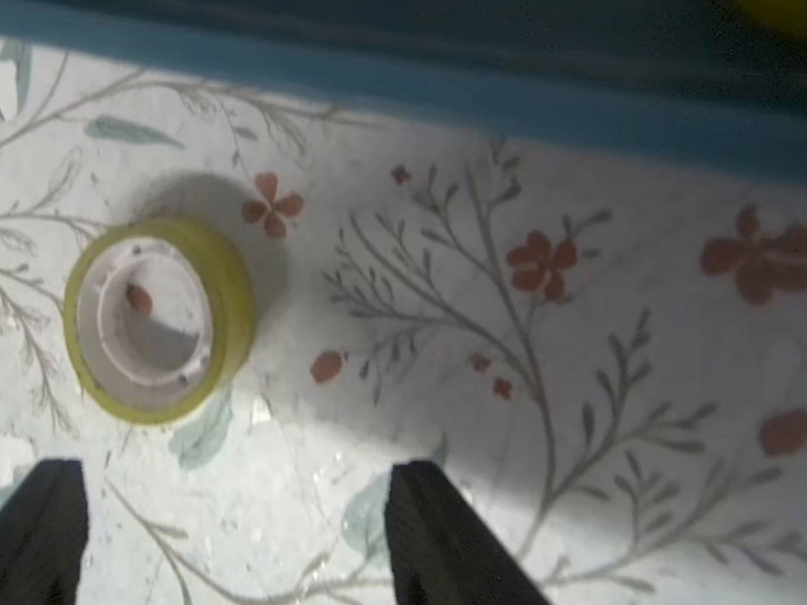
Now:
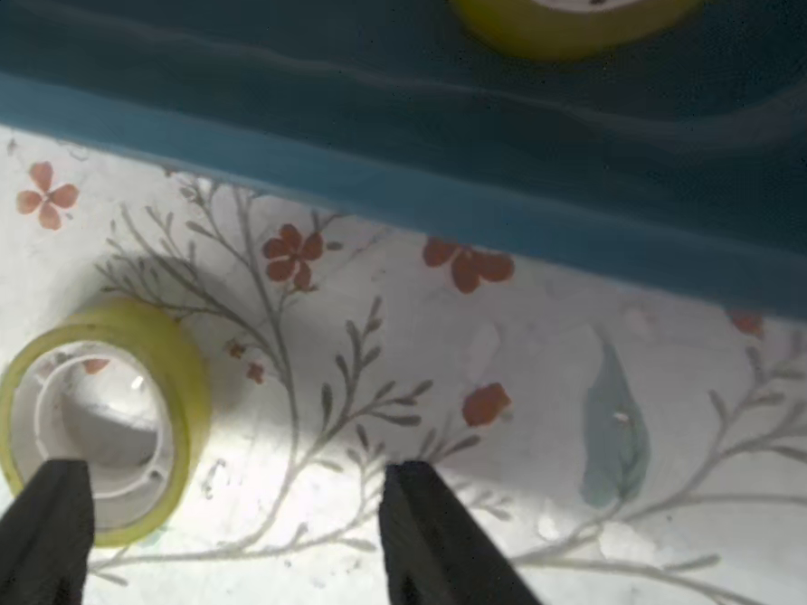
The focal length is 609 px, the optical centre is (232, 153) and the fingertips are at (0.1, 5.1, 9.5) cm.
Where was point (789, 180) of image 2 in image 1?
out of view
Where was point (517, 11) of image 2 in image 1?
out of view
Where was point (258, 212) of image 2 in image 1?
[500, 219]
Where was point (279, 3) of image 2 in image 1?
[518, 2]
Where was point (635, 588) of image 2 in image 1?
out of view
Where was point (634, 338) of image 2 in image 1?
out of view
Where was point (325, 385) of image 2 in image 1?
[585, 404]
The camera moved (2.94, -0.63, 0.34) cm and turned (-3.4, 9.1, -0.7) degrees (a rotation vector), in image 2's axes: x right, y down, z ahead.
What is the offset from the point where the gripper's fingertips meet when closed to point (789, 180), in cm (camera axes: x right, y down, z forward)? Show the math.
In image 1: out of view, so can't triangulate
Depth ≈ 9.9 cm
Right of the camera = (x - centre x) · depth / focal length = (789 - 232) · 9.9 / 609 = 9.1 cm
Down from the camera = (y - centre y) · depth / focal length = (180 - 153) · 9.9 / 609 = 0.4 cm
From the fingertips = (right, down, depth) - fingertips = (9.1, 0.4, 9.9) - (0.1, 5.1, 9.5) = (9.0, -4.7, 0.4) cm
If I closed now, would that point be between the fingertips? no
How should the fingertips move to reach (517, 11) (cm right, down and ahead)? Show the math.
In image 1: out of view, so can't triangulate
Depth ≈ 10.2 cm
Right of the camera ≈ 4.8 cm
Down from the camera ≈ -2.2 cm
From the fingertips = (right, down, depth) - fingertips = (4.8, -2.2, 10.2) - (0.1, 5.1, 9.5) = (4.7, -7.3, 0.7) cm
If I closed now, would that point be between the fingertips? no
